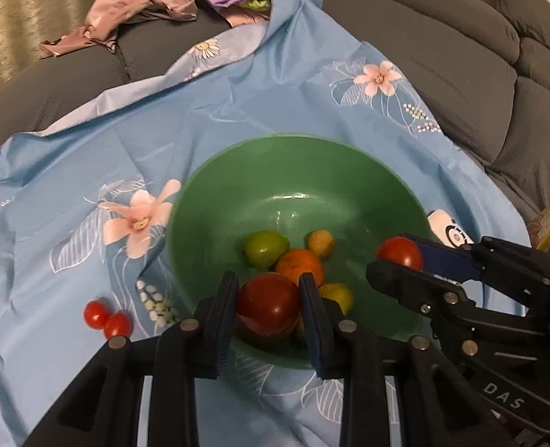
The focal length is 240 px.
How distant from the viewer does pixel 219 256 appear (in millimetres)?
221

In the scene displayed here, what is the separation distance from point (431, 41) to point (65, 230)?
87.7cm

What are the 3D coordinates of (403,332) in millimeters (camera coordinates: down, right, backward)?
(72, 85, -133)

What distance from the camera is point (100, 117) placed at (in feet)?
1.15

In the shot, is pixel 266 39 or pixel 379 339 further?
pixel 266 39

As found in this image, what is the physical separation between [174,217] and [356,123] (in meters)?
0.40

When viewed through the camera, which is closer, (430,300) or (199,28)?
(430,300)

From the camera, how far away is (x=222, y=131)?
13.83 inches

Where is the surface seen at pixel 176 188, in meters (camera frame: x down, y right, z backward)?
(-0.037, -0.105, -0.243)

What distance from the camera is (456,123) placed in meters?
0.45

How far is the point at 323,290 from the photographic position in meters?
0.18

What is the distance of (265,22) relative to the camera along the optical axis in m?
0.43

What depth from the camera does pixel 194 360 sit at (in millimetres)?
64

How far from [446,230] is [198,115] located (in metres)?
0.40

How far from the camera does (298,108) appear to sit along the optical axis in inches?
17.18

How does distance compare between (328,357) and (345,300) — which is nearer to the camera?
(328,357)

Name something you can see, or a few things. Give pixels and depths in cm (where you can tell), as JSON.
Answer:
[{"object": "small yellow box", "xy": [548, 225]}, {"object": "blue cloth", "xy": [72, 165], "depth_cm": 30.1}, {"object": "red tomato", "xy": [268, 304], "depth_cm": 10.2}, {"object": "grey sofa", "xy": [449, 50], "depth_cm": 40.4}, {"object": "green bowl", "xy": [290, 181], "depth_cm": 26.0}]

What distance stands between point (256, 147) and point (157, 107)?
304 millimetres
